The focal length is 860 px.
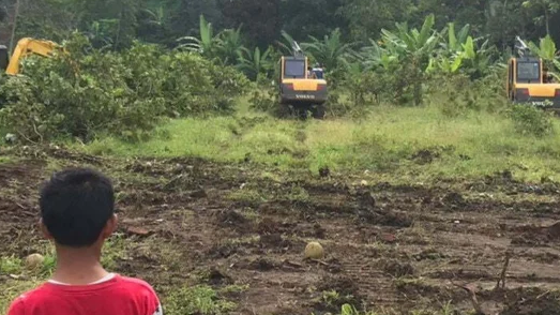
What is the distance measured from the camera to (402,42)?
27187 mm

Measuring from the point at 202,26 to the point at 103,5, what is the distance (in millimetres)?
9958

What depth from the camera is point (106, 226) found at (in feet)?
7.29

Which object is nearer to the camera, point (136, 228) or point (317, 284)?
point (317, 284)

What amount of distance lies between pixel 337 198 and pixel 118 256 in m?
3.16

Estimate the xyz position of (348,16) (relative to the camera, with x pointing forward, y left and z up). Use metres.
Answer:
(36.36, -2.93, 6.04)

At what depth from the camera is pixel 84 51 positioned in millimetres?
17708

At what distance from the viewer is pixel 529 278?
6.16 meters

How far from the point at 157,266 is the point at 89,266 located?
4.19 m

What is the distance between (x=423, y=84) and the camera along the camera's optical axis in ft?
71.9

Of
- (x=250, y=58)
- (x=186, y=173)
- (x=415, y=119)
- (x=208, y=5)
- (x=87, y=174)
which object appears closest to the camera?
(x=87, y=174)

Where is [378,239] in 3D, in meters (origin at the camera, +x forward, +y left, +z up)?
(7.32, -0.83, -0.69)

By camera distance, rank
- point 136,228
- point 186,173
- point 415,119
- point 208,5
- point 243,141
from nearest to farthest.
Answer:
point 136,228 → point 186,173 → point 243,141 → point 415,119 → point 208,5

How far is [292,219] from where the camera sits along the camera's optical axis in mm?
8087

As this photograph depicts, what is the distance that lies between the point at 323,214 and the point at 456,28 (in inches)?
1136

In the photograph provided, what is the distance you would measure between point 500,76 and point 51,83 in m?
13.5

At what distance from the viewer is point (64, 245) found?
2.19m

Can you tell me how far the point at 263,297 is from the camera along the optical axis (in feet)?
18.3

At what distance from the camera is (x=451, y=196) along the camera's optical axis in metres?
9.23

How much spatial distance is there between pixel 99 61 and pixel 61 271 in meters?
14.7

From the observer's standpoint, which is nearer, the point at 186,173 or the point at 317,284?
the point at 317,284

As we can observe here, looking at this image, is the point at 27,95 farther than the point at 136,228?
Yes

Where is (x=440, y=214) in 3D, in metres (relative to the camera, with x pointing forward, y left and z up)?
(8.44, -1.57, -0.55)
